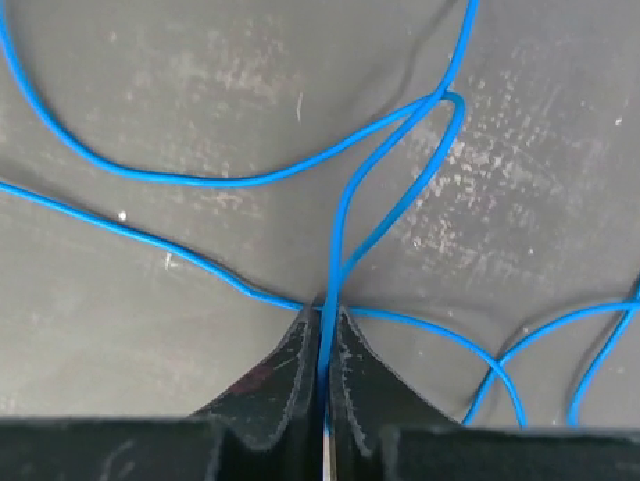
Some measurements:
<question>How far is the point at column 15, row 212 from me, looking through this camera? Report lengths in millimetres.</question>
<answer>143mm</answer>
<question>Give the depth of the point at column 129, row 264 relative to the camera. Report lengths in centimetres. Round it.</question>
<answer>15cm</answer>
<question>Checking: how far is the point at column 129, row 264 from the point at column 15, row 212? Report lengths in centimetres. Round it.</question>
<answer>3cm</answer>
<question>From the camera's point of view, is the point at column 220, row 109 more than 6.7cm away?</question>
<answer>Yes</answer>
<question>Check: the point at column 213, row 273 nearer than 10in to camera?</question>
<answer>Yes</answer>
